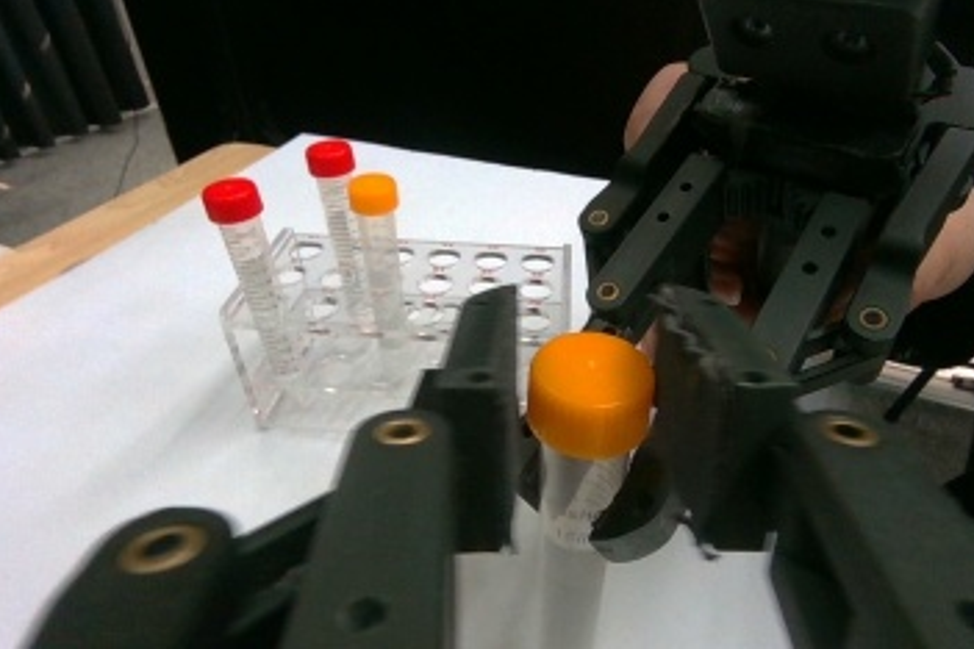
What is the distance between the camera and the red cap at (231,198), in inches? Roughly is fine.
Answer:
9in.
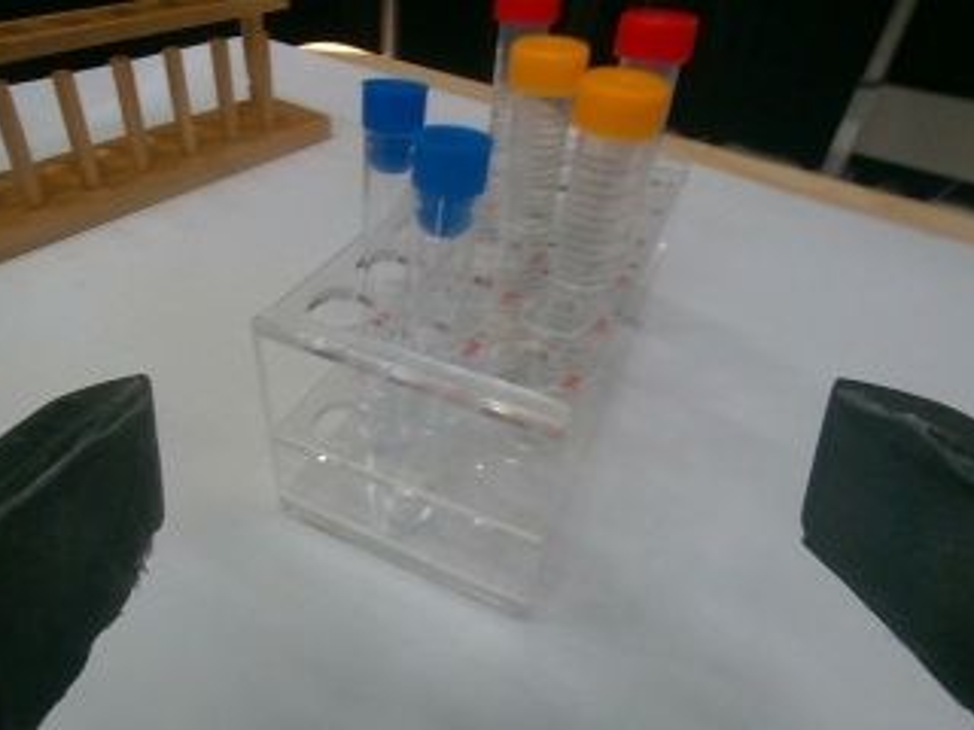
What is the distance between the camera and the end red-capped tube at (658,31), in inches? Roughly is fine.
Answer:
7in.
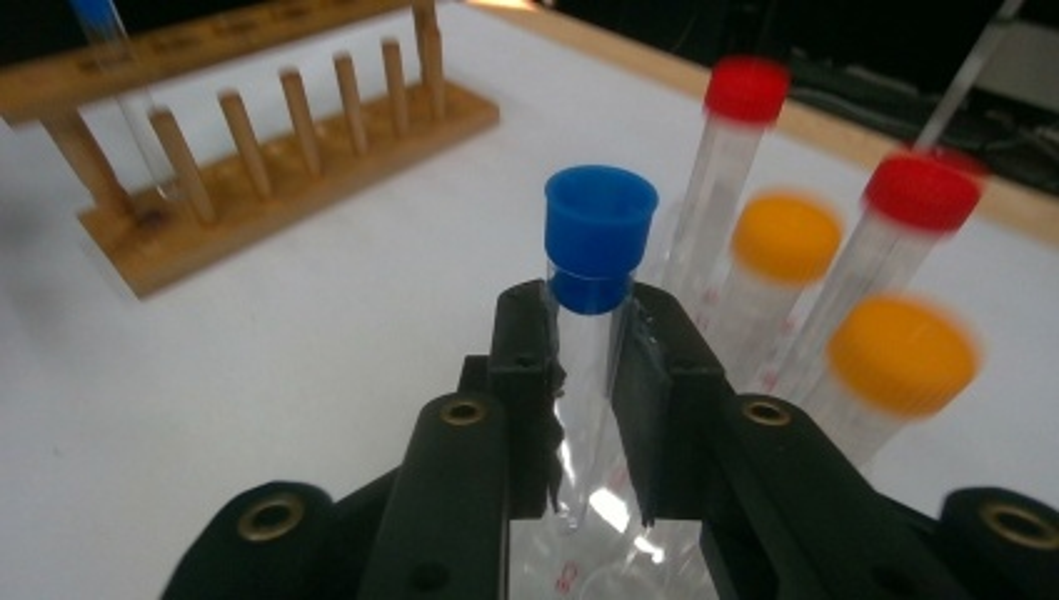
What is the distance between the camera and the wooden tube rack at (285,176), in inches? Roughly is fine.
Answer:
12in.
